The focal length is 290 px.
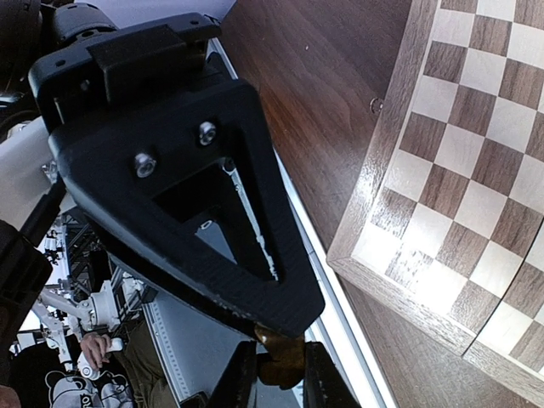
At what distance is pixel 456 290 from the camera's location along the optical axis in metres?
0.167

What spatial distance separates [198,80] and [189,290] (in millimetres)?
74

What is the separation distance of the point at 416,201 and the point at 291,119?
6.67 inches

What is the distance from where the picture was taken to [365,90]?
24.5cm

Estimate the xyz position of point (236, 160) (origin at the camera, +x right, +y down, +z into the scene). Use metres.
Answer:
(-0.013, -0.014, 0.094)

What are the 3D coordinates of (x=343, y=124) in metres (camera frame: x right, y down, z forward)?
(0.064, -0.073, 0.263)

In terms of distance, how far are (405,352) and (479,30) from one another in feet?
0.879

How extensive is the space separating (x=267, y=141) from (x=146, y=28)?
0.054m

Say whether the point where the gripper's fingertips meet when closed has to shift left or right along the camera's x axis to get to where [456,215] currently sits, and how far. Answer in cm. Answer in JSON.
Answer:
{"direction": "right", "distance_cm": 12.2}

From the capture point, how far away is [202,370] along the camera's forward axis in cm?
45.0

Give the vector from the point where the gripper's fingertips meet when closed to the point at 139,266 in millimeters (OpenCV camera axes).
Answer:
(-54, -30, 8)

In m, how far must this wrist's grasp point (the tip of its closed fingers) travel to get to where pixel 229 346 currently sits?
0.342

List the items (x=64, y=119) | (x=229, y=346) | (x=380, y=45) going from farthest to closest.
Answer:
(x=229, y=346) > (x=380, y=45) > (x=64, y=119)

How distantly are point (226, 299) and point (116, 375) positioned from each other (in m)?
1.027

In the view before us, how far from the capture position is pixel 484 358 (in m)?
0.146

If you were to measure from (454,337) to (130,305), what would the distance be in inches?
29.22

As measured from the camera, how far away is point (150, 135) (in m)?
0.072

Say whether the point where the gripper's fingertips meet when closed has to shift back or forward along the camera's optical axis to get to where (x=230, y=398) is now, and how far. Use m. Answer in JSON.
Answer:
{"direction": "back", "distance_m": 0.032}

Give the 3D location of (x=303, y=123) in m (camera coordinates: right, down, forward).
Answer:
(0.029, -0.082, 0.298)

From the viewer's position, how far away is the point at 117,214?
0.064 m

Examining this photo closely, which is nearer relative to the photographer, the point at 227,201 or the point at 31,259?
the point at 31,259

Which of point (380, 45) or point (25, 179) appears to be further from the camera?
point (380, 45)

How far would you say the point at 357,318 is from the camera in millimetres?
250

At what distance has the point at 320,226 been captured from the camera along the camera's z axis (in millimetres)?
282

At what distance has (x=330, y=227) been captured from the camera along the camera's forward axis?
275 millimetres

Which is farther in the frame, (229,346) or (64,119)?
(229,346)

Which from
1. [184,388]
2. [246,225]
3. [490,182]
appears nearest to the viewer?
[246,225]
